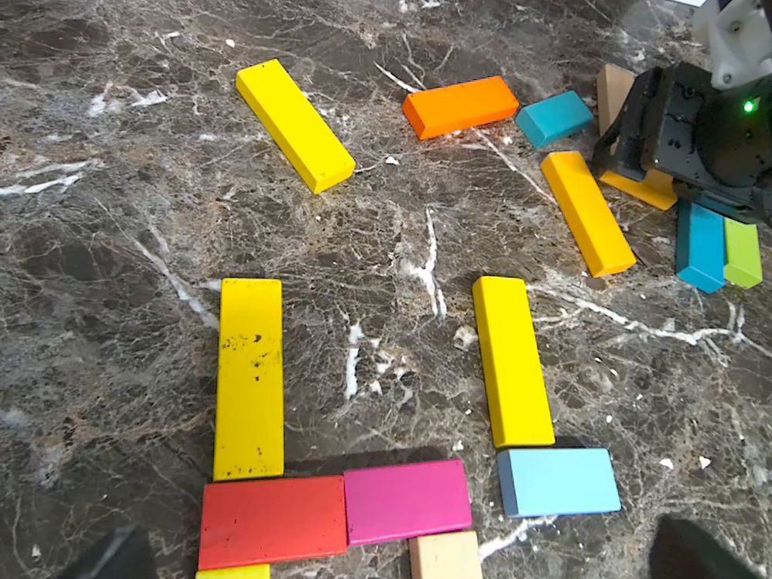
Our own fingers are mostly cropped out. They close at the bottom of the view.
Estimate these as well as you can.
camera depth of the pink bar at pixel (404, 503): 237mm
the yellow bar at pixel (271, 93) left-right relation to gripper: left
the red block at pixel (266, 519) L/R of the jaws: left
gripper approach distance the red block at pixel (266, 519): 84mm
gripper advance to level with the yellow bar at pixel (271, 93): 271mm
